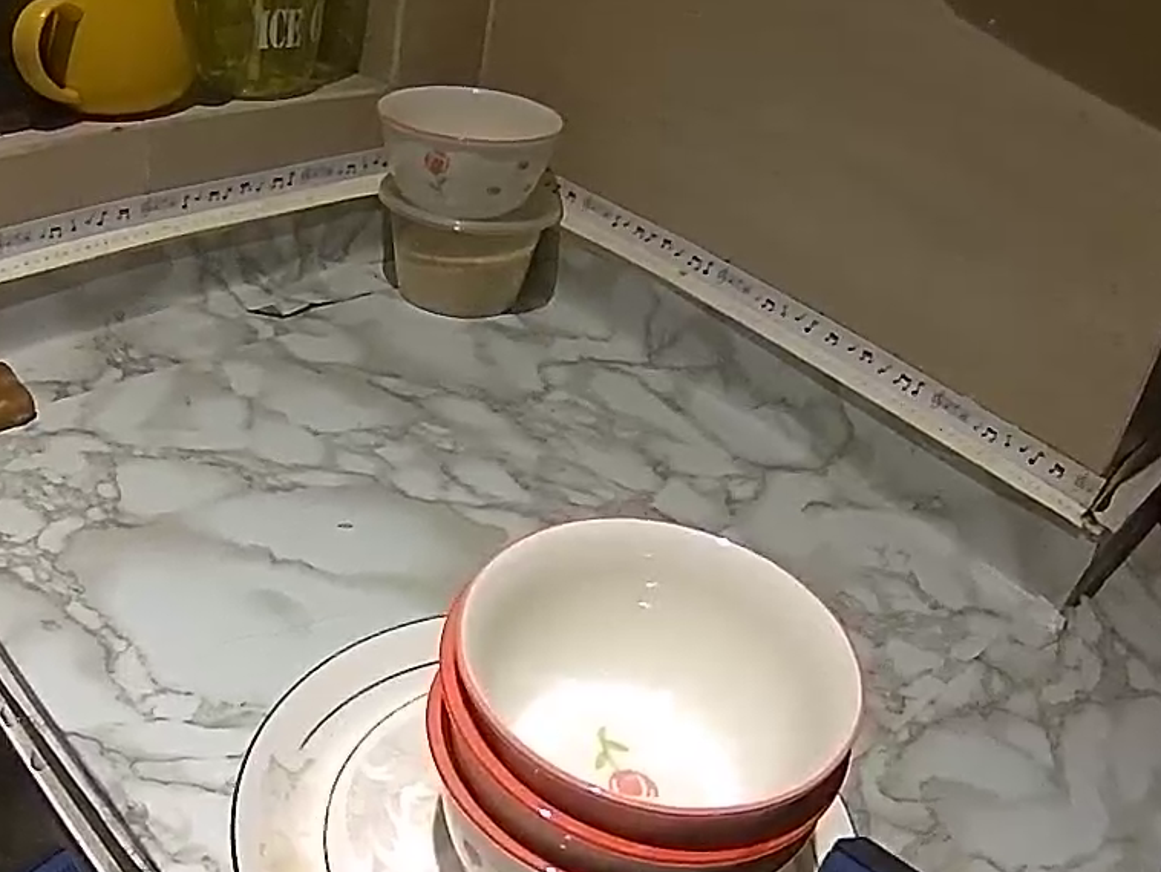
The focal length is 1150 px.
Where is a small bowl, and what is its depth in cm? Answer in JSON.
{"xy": [647, 672], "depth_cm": 35.5}
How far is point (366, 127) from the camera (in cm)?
71.5
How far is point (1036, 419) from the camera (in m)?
0.535
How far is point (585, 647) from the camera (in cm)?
35.3
